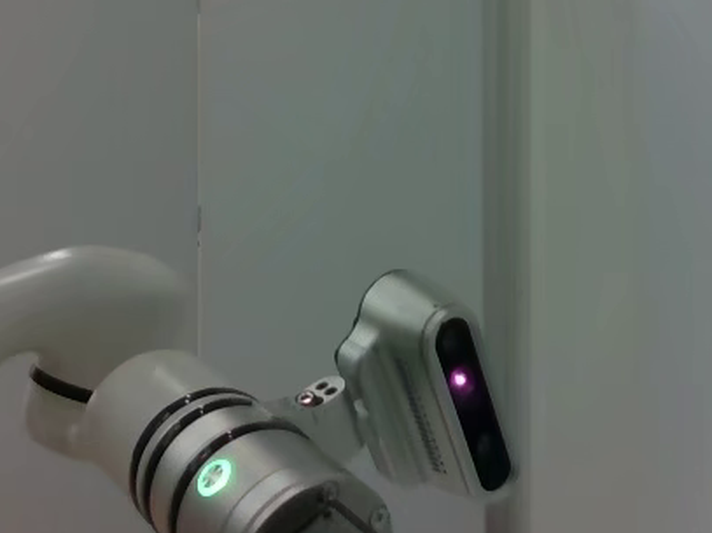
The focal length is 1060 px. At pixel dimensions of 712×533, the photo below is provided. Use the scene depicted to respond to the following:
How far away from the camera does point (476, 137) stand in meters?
1.345

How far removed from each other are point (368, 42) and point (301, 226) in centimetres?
24.9

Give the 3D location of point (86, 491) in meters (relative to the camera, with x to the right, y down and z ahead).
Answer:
(-0.347, 0.293, 1.427)

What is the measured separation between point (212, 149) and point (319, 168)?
13.6cm

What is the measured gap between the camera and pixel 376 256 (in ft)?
4.454

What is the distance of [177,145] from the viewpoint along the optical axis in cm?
138.7

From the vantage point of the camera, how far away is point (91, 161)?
1.386 metres

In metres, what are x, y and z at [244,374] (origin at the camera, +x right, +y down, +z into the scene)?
(-0.143, 0.139, 1.379)

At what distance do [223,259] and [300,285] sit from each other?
10.3 centimetres

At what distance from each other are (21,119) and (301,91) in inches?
13.82

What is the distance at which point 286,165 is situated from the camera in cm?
135.8

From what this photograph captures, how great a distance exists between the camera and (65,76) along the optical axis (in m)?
1.376

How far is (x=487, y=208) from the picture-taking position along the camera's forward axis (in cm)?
134.3

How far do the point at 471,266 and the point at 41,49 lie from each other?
0.606 metres

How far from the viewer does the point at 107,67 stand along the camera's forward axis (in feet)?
4.517

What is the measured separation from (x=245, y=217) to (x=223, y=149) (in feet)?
0.298

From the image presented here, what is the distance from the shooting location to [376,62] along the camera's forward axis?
134.4cm

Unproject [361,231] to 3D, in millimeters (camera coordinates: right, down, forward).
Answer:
(7, -45, 1357)
